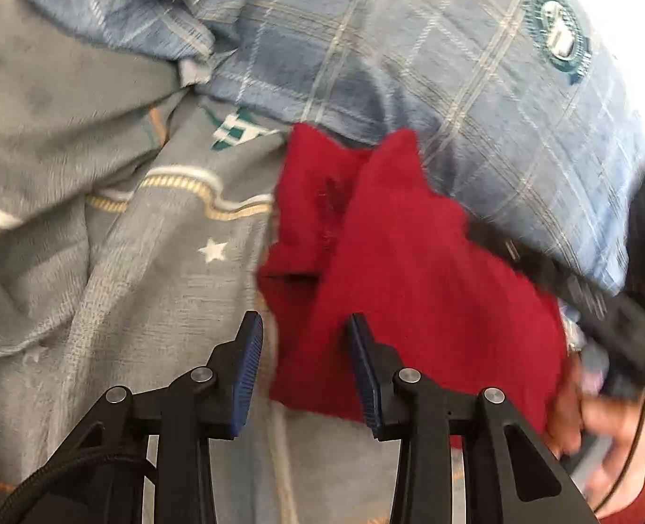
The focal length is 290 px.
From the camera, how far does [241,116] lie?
25.3cm

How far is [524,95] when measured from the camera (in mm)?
251

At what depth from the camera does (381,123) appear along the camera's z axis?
0.918 feet

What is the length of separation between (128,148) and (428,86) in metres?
0.28

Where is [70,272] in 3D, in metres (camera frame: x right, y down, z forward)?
(-0.126, 0.007, 0.104)

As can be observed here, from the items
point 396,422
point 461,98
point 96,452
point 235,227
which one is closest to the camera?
point 96,452

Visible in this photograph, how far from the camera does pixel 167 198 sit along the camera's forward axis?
0.13m

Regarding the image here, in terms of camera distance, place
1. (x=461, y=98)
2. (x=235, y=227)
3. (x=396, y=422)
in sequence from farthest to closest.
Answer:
(x=461, y=98)
(x=235, y=227)
(x=396, y=422)

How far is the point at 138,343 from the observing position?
0.11 m

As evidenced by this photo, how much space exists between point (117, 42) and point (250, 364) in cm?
23.4

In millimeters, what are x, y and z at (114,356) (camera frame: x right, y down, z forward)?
(-87, 41, 94)

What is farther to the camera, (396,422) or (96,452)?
(396,422)

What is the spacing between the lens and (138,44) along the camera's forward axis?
143 millimetres

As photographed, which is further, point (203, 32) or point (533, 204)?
point (533, 204)

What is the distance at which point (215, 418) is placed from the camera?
6.4cm

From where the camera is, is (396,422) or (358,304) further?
(358,304)

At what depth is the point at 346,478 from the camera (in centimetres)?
12.3

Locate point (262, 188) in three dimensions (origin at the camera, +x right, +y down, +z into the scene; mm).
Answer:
(-41, -51, 194)

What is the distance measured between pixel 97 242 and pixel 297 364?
12.7 centimetres

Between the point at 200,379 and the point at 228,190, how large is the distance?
13.2cm

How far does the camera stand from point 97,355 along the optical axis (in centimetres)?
8.6

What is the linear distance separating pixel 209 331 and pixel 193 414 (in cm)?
7.5
